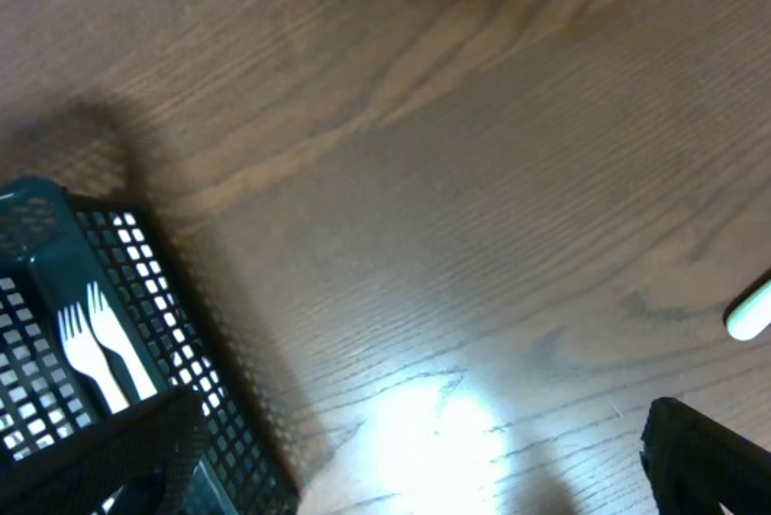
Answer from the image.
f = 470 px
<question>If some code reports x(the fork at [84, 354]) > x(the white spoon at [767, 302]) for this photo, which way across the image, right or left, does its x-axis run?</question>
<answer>left</answer>
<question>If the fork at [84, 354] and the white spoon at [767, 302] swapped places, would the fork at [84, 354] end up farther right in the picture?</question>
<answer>yes</answer>
